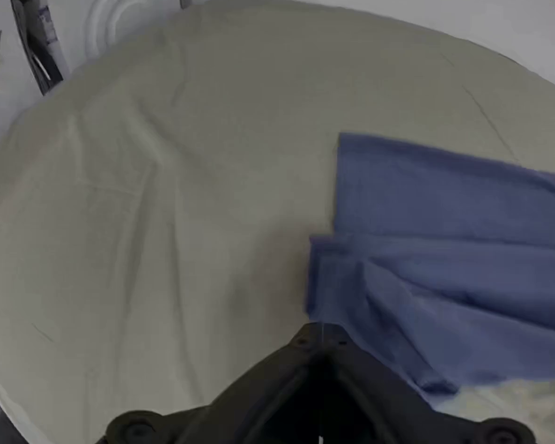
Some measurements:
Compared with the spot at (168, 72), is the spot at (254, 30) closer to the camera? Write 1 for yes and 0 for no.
0

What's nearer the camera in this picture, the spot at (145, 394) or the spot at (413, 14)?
spot at (145, 394)

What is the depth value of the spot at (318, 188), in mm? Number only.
217

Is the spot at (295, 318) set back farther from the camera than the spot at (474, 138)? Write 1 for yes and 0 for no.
0

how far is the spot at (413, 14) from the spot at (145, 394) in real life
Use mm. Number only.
1128

